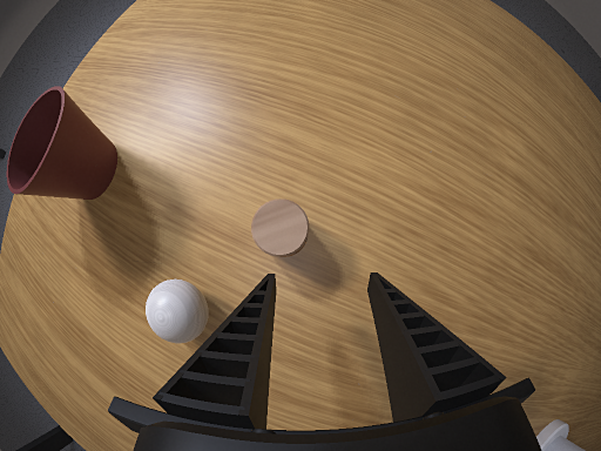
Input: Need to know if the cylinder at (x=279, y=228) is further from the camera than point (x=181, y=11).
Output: No
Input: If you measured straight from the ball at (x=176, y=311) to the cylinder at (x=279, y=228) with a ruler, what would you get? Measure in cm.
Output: As the crow flies, the ball at (x=176, y=311) to the cylinder at (x=279, y=228) is 7.2 centimeters.
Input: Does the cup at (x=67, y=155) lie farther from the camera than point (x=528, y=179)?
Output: No
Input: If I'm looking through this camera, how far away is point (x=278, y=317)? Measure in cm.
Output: The camera is separated from point (x=278, y=317) by 15.3 centimeters.
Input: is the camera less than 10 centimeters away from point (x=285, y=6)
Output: No
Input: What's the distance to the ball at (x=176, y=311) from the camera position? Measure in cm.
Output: The photo places the ball at (x=176, y=311) at a depth of 11.8 centimeters.
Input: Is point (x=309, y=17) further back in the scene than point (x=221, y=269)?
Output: Yes
